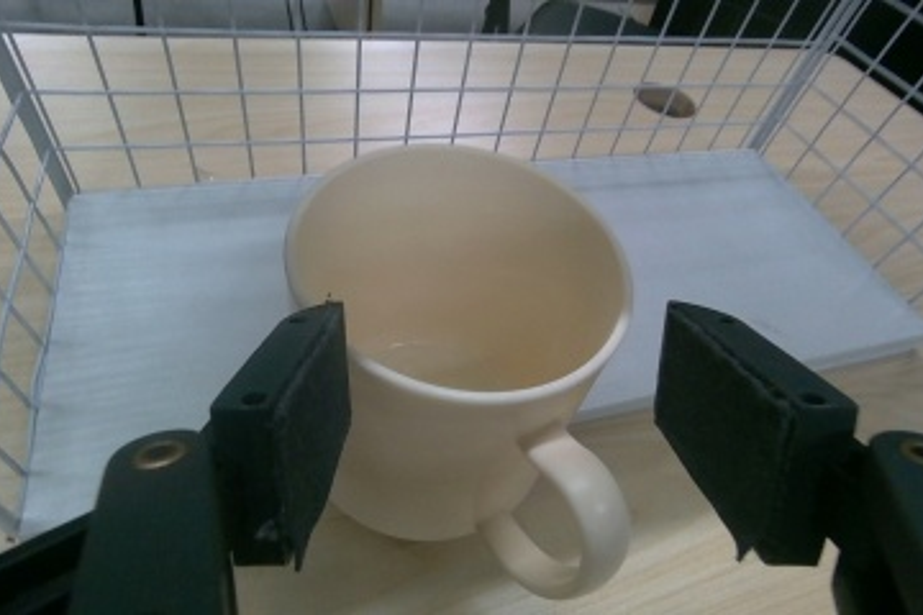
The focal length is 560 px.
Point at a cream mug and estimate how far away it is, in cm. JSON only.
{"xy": [470, 262], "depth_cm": 19.2}
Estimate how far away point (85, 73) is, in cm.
32.5
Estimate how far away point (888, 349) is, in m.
0.273
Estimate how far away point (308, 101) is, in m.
0.339
